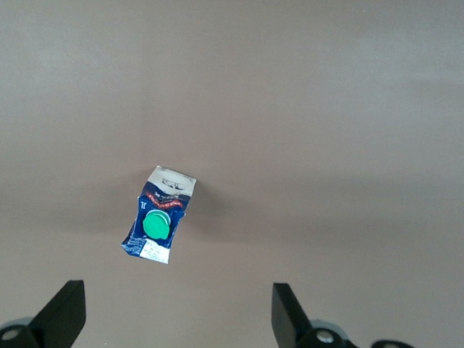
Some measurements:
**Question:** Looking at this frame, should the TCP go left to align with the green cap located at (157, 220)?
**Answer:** yes

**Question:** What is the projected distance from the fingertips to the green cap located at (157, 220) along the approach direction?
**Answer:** about 0.219 metres

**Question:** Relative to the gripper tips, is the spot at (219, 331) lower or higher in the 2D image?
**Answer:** lower

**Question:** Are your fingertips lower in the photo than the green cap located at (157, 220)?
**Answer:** yes

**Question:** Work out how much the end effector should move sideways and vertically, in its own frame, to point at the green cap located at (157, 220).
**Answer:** 0.041 metres to the left, 0.021 metres down

